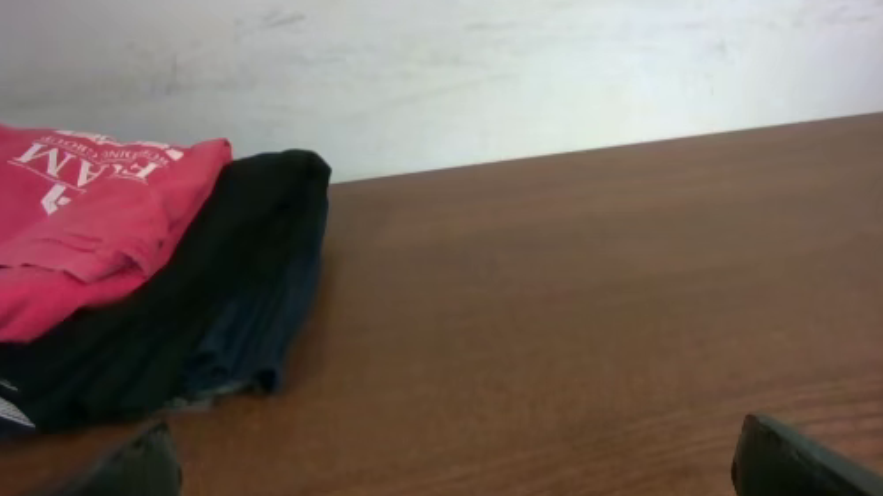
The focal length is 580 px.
Input: what's the forward distance to the cloth at pixel (45, 214) from the fingertips along the gripper's axis
Report lengths in centimetres. Round it. Leave out the unit.
Output: 28
Input: Left or right of the claw is the cloth at pixel (45, 214)?
Output: left
